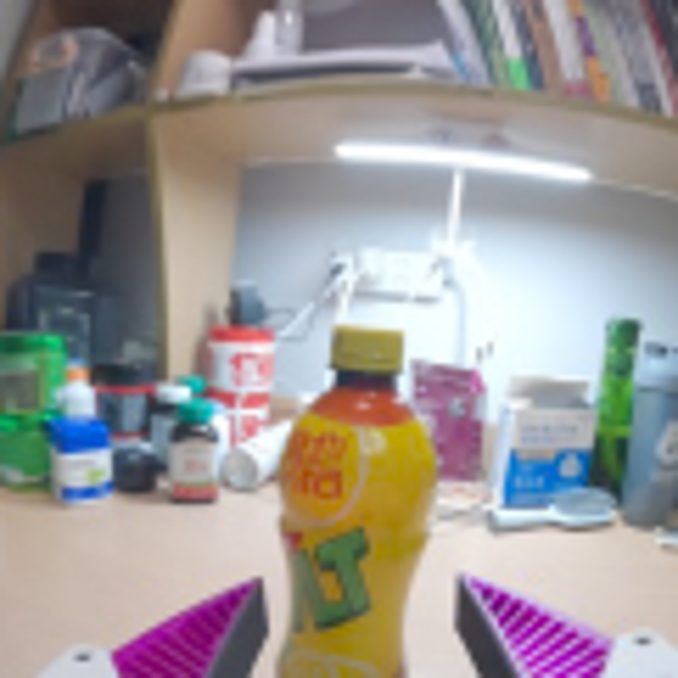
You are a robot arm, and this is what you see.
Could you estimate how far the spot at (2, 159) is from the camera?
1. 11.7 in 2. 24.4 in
2. 24.4 in

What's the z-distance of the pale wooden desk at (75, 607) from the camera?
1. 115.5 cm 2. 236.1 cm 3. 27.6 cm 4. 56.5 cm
3. 27.6 cm

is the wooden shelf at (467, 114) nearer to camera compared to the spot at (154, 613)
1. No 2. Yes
1. No

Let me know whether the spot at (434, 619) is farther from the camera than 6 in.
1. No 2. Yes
2. Yes

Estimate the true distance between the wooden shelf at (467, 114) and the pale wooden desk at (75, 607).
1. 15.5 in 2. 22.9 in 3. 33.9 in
2. 22.9 in

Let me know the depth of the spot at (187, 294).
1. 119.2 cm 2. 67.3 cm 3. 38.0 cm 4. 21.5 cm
2. 67.3 cm

